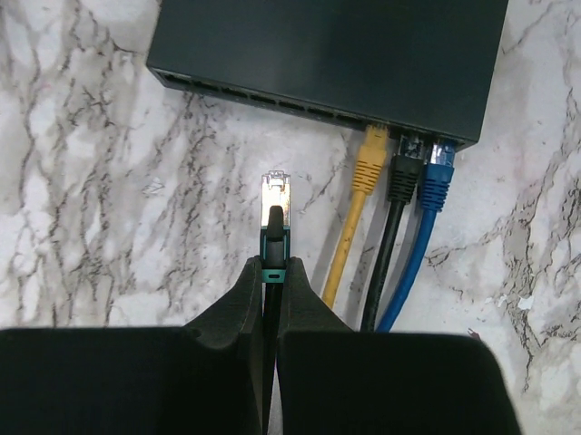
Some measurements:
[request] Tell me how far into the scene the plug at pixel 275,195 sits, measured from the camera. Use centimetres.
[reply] Roughly 13.9 centimetres.
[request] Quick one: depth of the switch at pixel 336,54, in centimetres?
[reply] The depth is 16.4 centimetres.
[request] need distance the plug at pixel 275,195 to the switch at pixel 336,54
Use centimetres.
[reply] Close to 7.6 centimetres.
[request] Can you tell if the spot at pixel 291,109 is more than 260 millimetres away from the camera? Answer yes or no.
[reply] no
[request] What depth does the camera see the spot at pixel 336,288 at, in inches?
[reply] Looks like 6.5 inches.
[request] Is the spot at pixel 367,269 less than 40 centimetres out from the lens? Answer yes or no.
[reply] yes
